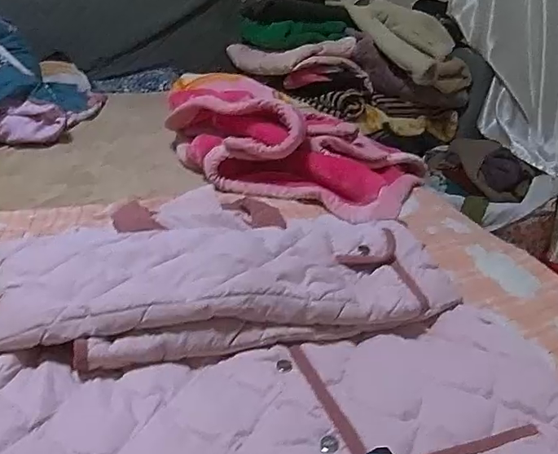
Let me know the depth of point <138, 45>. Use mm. 1998
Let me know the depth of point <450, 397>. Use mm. 413
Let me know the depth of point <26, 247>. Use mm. 495
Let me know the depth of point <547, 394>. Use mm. 422
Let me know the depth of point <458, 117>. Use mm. 2039
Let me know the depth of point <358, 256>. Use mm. 554
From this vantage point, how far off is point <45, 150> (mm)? 1098
